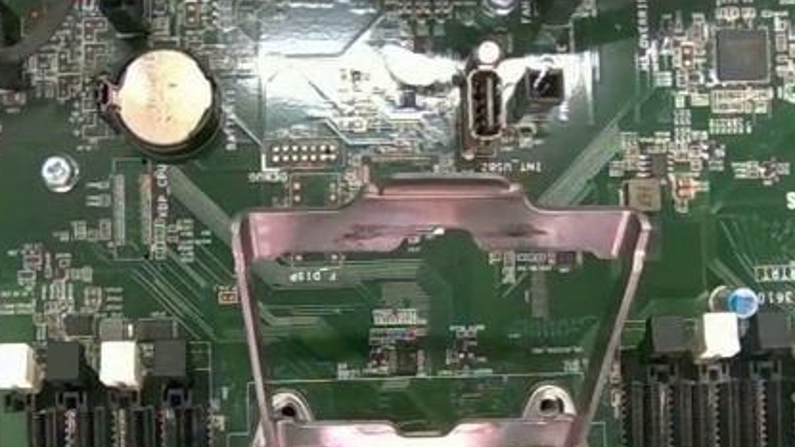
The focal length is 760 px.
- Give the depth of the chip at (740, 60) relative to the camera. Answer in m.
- I'd estimate 0.163 meters.
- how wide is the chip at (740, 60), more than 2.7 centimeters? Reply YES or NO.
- NO
